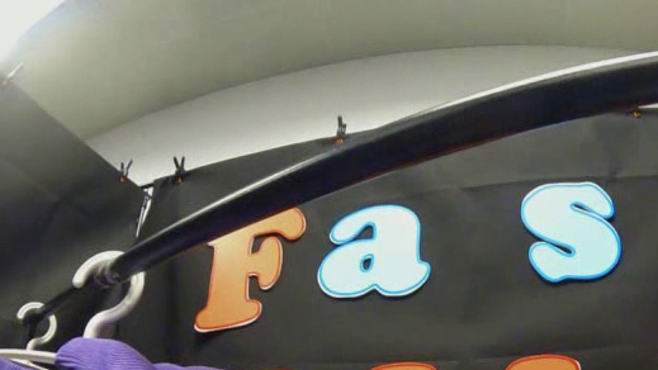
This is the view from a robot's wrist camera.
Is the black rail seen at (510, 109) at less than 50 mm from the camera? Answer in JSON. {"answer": false}
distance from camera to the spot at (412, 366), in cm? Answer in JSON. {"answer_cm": 62.3}
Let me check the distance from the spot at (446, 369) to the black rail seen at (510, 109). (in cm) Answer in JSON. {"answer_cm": 62.9}
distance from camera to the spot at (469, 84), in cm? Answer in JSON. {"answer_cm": 172.6}
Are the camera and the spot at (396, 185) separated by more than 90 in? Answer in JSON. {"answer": false}
